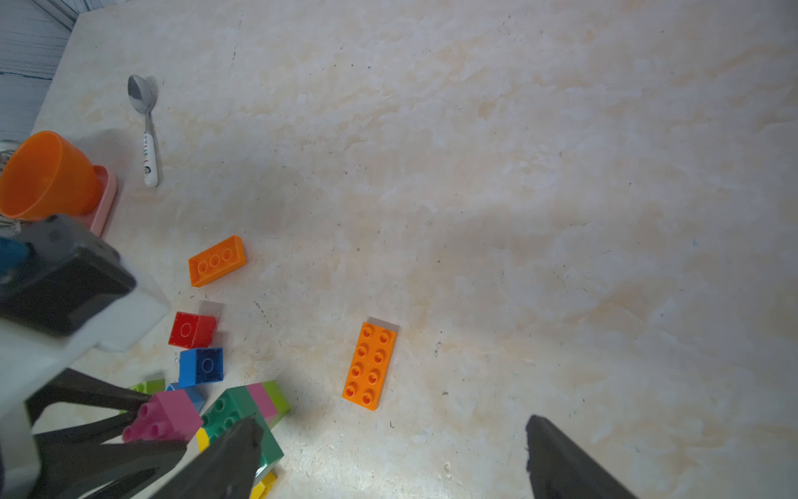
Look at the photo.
TCP to the blue square brick at column 200, row 361 along tool axis ... 137 millimeters
TCP to the studs-up orange long brick at column 378, row 338 along tool axis ... 128 millimeters
the studs-up orange long brick at column 378, row 338 sideways correction ... Left: 15 millimeters
the blue square brick at column 200, row 361 lateral offset from jaws ... Left: 186 millimeters
